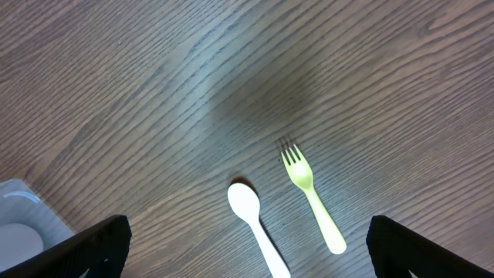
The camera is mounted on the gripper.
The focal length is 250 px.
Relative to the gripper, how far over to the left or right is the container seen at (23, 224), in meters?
That's 0.27 m to the left.
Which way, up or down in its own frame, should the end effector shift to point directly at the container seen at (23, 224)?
To aim directly at the container seen at (23, 224), the end effector must shift, in its own frame, down.
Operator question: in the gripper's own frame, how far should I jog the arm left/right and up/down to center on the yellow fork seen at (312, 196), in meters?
The gripper should go 0.08 m to the right and 0.11 m down.
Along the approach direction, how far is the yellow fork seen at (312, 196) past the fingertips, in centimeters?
Something like 16 cm.
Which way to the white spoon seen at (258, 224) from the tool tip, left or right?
Right for the white spoon seen at (258, 224).
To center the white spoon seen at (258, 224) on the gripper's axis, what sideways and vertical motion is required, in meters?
The in-plane displacement from the gripper axis to the white spoon seen at (258, 224) amounts to 0.02 m to the right and 0.15 m down.
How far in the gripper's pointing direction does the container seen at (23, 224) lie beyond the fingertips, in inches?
About 6 in, forward only.
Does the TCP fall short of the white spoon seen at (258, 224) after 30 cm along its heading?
no
